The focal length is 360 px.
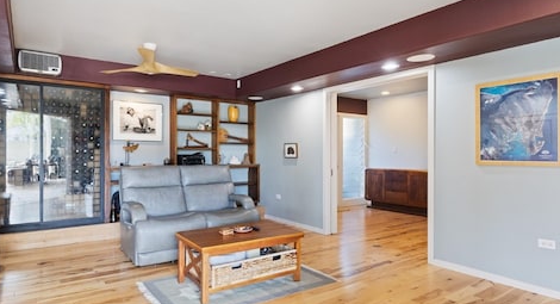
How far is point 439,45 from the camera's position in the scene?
314 centimetres

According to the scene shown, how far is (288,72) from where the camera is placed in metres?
4.75

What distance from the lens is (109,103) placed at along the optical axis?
4856 mm

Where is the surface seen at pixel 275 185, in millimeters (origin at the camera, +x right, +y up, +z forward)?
(-86, -567, 6101)

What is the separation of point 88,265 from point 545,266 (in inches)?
166

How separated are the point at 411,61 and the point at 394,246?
2.28 metres

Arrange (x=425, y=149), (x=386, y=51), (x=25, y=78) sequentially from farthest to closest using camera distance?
(x=425, y=149), (x=25, y=78), (x=386, y=51)

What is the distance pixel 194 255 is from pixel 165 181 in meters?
1.45

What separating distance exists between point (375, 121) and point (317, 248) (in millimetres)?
4138

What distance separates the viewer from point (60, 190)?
460 cm

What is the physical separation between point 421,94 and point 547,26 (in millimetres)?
4362

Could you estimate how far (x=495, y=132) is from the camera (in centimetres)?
341

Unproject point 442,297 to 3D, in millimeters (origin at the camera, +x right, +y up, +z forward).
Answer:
(1319, -1188, 3020)

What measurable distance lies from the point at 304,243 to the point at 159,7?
10.6ft

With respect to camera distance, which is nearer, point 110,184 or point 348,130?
point 110,184

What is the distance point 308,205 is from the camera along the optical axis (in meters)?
5.49

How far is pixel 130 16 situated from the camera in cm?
305

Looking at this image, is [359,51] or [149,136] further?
[149,136]

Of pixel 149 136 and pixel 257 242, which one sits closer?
pixel 257 242

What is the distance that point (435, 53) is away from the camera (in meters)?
3.39

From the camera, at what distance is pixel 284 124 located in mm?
5871

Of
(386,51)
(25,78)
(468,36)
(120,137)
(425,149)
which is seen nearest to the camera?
(468,36)

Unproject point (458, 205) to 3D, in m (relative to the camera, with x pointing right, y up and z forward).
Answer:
(1.77, -0.54, 3.71)
